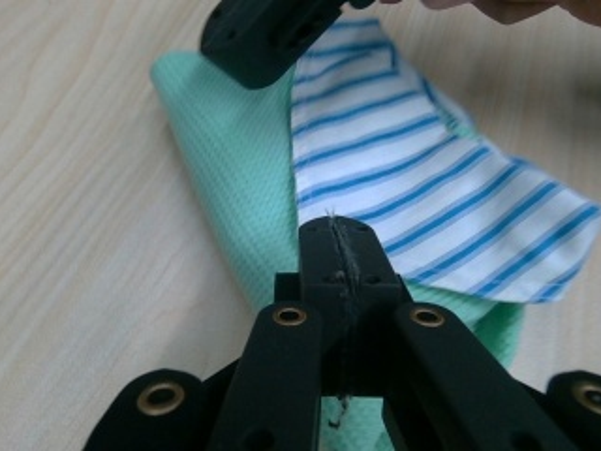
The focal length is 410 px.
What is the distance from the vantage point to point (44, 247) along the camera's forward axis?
0.155 meters

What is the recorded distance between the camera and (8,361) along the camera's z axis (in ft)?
0.447

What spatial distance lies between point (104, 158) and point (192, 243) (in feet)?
0.187

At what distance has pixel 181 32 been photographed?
21.6 cm

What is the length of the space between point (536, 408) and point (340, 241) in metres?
0.053

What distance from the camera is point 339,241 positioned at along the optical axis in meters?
0.096

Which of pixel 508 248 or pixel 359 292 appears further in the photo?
pixel 508 248

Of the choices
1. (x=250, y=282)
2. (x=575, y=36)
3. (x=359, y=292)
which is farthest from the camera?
(x=575, y=36)

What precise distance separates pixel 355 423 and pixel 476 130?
158 mm

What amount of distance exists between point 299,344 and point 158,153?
0.462ft

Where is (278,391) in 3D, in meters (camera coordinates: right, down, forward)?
(-0.003, 0.022, 0.055)

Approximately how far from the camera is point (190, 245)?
0.162 m

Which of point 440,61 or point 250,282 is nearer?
point 250,282

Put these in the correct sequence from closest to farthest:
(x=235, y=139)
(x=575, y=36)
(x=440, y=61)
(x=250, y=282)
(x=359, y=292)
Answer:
(x=359, y=292) → (x=250, y=282) → (x=235, y=139) → (x=440, y=61) → (x=575, y=36)

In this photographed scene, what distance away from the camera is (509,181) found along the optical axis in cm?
18.6

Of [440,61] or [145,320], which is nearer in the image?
[145,320]

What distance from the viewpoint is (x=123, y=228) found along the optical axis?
0.533 feet

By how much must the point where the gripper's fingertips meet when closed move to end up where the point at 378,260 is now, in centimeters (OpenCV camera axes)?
(0.8, 0.0, -2.6)

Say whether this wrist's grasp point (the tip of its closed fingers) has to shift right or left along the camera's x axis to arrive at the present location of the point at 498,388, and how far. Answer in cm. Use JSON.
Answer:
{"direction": "right", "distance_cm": 1.8}

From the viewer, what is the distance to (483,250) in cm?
17.2

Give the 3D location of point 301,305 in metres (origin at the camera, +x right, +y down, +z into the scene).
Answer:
(0.000, 0.015, 0.076)

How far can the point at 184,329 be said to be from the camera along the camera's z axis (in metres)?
0.148

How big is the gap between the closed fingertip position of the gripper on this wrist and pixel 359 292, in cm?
3.5

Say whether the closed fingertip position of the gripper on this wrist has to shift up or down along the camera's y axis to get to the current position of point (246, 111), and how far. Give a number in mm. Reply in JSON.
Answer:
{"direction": "up", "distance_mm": 53}

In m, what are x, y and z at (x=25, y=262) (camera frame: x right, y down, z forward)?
(-0.104, 0.014, 0.152)

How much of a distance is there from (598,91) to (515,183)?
10.3 centimetres

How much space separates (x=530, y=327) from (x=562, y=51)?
0.178 meters
